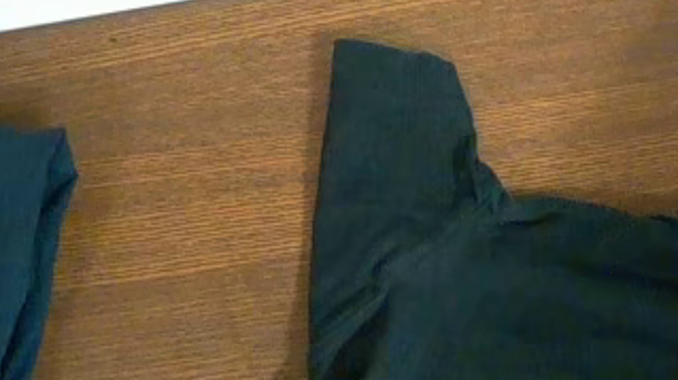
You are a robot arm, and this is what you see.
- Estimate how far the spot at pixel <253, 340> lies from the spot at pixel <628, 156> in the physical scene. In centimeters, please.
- around 21.2cm
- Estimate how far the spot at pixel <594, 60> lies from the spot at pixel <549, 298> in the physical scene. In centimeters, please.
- around 12.8cm
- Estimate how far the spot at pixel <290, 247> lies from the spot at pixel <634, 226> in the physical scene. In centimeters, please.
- around 17.3cm
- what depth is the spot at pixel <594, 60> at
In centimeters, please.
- around 36.7cm
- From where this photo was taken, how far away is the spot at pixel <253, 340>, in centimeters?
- around 34.1cm
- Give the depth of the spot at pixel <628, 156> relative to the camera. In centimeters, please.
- around 35.6cm
